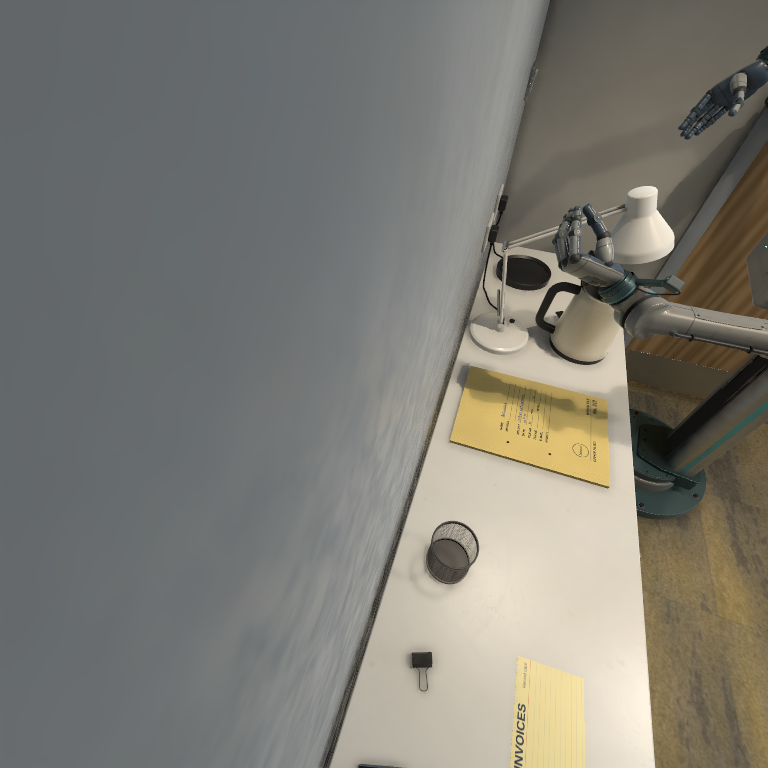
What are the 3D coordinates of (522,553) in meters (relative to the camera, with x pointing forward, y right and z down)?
(0.765, 0.268, 0.328)

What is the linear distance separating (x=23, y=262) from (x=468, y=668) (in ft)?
2.584

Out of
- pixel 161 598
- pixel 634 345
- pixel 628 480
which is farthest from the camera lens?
pixel 634 345

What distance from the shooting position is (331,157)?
4.91 inches

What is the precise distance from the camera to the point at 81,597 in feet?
0.246

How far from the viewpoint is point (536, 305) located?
1253 mm

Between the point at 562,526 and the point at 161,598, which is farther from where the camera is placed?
the point at 562,526

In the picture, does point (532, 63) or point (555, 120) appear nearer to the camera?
point (532, 63)

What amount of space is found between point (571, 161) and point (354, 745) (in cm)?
177.0

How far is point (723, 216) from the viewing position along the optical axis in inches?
55.78

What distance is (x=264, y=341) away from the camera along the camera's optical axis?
0.115 metres

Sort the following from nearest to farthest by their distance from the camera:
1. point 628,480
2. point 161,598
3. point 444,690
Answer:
point 161,598 < point 444,690 < point 628,480

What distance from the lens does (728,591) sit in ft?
4.735

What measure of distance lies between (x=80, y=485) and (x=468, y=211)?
570 millimetres

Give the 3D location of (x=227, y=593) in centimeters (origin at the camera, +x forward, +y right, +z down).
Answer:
(13.5, -5.3, 7.2)

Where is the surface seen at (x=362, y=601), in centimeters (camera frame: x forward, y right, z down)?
(55.3, -3.0, 30.5)

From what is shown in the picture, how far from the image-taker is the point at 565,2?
1.171 meters

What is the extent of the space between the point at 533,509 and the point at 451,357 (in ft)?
1.531

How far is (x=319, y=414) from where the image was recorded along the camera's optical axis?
0.581 feet

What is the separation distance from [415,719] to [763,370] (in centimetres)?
139.2

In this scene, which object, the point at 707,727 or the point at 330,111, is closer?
the point at 330,111

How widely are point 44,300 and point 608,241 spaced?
2.614 feet

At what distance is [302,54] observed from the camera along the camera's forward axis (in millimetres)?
97
